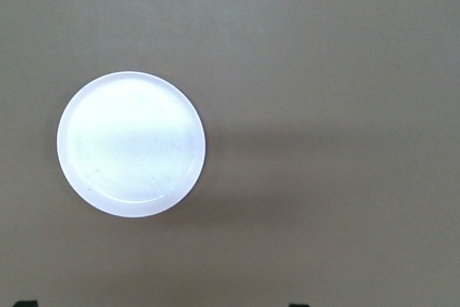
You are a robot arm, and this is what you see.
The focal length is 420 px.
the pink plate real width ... 7 inches
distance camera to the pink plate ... 21 inches
